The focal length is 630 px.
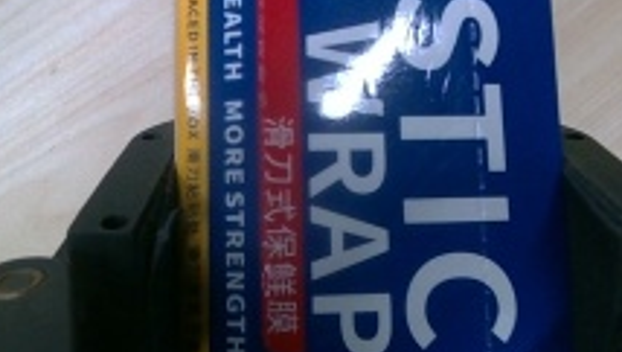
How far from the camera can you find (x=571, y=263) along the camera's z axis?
0.087m

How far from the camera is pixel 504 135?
0.288 feet

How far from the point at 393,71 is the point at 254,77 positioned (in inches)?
0.76

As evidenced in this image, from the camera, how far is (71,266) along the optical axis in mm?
71

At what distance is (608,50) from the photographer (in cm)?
25.6

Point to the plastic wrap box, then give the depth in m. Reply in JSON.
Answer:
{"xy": [379, 123], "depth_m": 0.086}

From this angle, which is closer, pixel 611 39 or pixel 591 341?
pixel 591 341

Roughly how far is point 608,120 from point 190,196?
225mm

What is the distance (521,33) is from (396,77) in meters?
0.020

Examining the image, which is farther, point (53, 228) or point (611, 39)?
point (611, 39)

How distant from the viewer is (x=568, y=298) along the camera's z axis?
3.42 inches

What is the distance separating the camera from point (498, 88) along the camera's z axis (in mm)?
88

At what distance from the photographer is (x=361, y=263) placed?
84 millimetres

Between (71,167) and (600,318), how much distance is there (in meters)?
0.187

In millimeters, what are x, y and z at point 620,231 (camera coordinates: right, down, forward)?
(36, 6, 76)

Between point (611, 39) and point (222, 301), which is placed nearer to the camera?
point (222, 301)

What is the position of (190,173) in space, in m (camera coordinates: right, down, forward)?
(-0.016, 0.000, 0.084)

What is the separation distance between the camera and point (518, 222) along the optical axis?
0.285ft
